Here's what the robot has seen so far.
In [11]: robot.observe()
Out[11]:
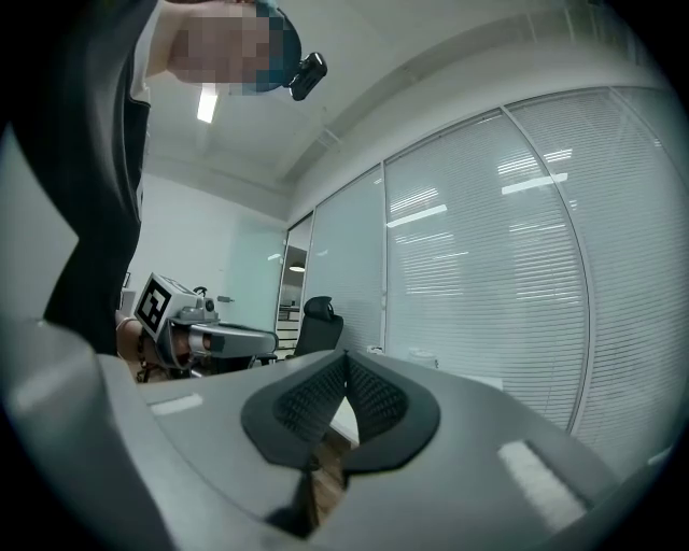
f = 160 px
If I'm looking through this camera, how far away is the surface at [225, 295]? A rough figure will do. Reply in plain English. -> It's about 78 inches away.
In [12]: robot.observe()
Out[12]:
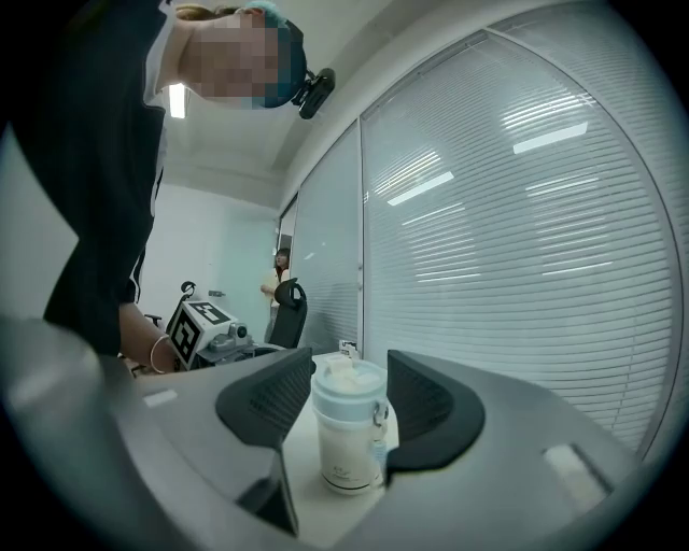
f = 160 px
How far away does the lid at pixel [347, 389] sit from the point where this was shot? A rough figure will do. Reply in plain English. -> It's about 6 inches away.
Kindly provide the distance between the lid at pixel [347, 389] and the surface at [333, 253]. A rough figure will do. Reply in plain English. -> Roughly 36 inches in a straight line.
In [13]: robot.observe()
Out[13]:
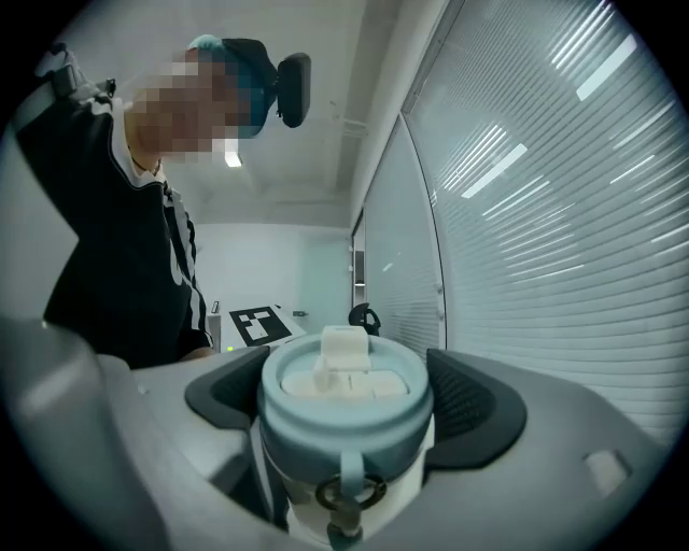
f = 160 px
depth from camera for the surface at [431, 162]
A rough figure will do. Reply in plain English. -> Depth: 24 inches.
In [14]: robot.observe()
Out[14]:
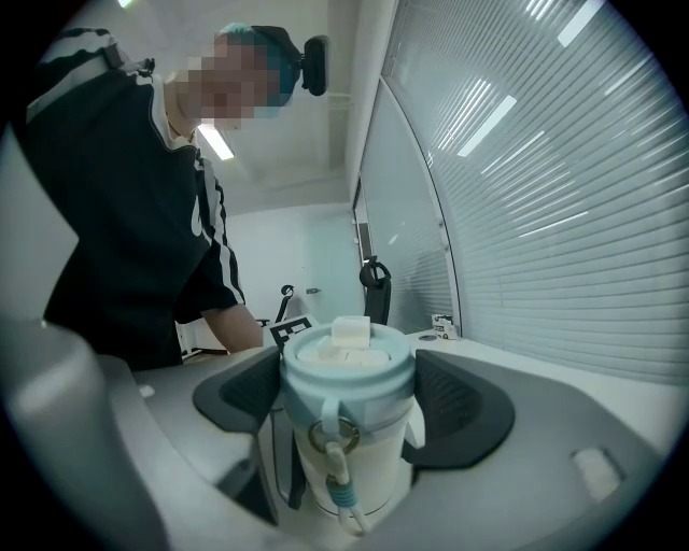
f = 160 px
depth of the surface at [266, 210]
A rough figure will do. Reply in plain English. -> Looks like 102 inches.
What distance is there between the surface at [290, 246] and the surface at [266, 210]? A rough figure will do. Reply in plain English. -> They're about 33 inches apart.
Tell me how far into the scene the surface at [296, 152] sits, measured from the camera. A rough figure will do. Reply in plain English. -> Approximately 95 inches.
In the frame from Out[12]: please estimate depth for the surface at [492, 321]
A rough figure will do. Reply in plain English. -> Around 14 inches.
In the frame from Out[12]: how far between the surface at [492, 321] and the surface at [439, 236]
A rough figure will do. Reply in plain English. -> About 12 inches.
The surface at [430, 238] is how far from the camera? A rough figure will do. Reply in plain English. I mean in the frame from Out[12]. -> It's 21 inches away.
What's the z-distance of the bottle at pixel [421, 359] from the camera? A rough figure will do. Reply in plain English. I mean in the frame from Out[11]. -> Maybe 17 inches.
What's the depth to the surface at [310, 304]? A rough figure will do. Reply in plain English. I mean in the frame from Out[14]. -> Its depth is about 97 inches.
